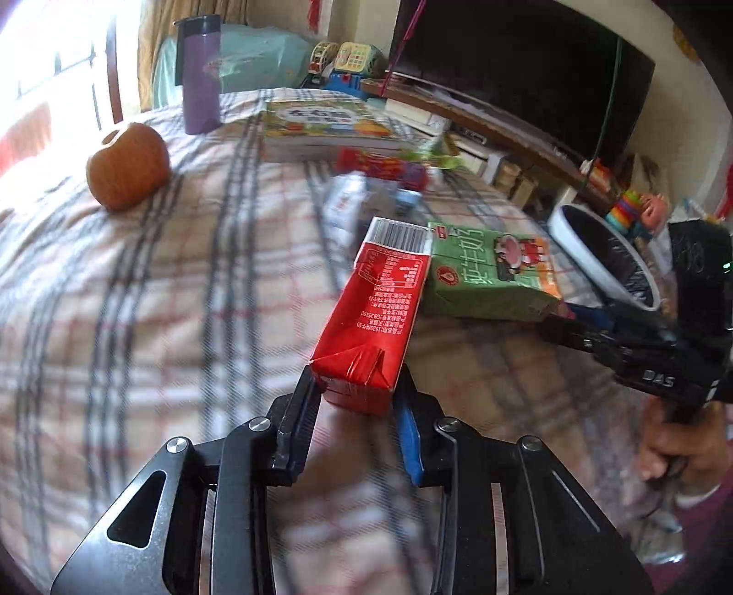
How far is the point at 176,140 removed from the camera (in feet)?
0.994

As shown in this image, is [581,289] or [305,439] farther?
[581,289]

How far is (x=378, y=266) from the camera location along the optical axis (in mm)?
119

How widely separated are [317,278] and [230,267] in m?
0.059

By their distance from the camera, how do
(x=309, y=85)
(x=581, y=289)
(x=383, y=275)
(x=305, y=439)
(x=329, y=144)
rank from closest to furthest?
(x=305, y=439), (x=383, y=275), (x=581, y=289), (x=329, y=144), (x=309, y=85)

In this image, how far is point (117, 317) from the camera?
0.132 m

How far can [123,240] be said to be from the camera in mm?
171

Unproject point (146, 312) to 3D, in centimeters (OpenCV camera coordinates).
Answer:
(-12.6, 0.7, 14.0)

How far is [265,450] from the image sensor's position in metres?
0.072

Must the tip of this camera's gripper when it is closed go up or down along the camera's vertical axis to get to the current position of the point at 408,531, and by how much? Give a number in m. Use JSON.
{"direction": "down", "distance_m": 0.070}

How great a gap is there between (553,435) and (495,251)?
125 millimetres

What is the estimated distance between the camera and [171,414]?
0.112 metres

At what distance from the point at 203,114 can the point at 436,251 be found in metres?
0.407

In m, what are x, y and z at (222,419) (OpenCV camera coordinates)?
(-0.062, 0.056, 0.116)

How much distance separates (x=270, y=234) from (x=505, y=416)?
197mm

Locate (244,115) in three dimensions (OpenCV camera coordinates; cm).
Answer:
(-17.3, -30.0, 36.0)

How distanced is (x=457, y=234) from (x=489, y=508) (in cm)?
13.8

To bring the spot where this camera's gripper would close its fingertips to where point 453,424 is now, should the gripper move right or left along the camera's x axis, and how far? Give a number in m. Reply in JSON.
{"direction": "right", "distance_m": 0.032}

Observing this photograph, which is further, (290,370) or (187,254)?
(187,254)

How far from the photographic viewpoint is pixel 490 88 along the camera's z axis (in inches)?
35.78

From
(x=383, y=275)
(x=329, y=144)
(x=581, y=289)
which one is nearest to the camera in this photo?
(x=383, y=275)

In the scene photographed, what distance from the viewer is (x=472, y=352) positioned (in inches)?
6.33

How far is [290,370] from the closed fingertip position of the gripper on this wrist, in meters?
0.032

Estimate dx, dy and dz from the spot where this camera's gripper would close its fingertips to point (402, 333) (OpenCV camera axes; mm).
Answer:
(18, -23, -31)

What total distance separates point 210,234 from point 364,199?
11.6cm

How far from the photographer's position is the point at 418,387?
0.464 ft

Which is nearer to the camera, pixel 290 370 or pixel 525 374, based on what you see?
pixel 290 370
